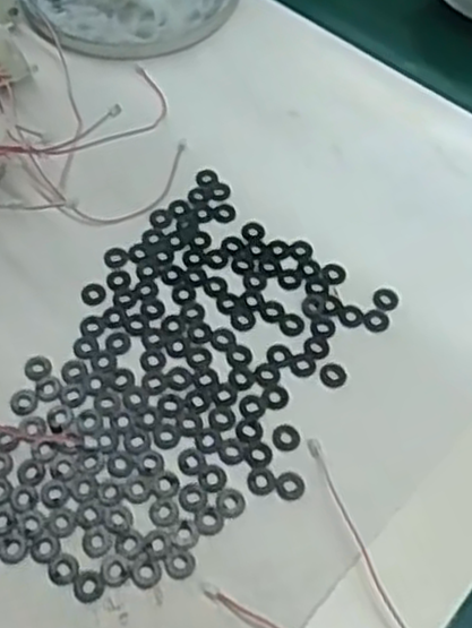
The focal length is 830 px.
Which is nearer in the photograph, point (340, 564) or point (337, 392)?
point (340, 564)

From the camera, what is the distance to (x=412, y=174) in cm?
40.5

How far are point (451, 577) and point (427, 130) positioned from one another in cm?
21.6

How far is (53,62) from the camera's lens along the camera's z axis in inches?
16.67

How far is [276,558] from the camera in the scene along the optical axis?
0.308m

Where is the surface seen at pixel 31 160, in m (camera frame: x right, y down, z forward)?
(-0.096, -0.072, 0.382)

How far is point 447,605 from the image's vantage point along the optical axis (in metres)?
0.303

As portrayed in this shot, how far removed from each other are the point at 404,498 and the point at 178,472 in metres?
0.085

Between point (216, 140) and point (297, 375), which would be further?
point (216, 140)

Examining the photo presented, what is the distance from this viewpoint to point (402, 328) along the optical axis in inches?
14.20

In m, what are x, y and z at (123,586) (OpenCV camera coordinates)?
(-0.039, 0.094, 0.300)

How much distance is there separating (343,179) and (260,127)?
4.8cm

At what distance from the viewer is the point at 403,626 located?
0.299 meters

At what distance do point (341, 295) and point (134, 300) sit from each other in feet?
0.294

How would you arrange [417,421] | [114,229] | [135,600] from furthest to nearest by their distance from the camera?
[114,229] > [417,421] > [135,600]

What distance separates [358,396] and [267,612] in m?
0.090

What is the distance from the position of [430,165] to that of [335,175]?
47 mm

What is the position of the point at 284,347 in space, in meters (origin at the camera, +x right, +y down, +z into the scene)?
(0.020, 0.014, 0.350)

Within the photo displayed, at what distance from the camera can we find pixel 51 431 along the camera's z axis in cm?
32.6

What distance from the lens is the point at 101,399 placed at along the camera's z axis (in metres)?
0.335

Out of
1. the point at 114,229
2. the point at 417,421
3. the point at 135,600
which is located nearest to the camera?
the point at 135,600

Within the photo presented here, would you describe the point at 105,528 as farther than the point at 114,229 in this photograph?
No

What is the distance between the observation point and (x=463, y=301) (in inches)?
14.60
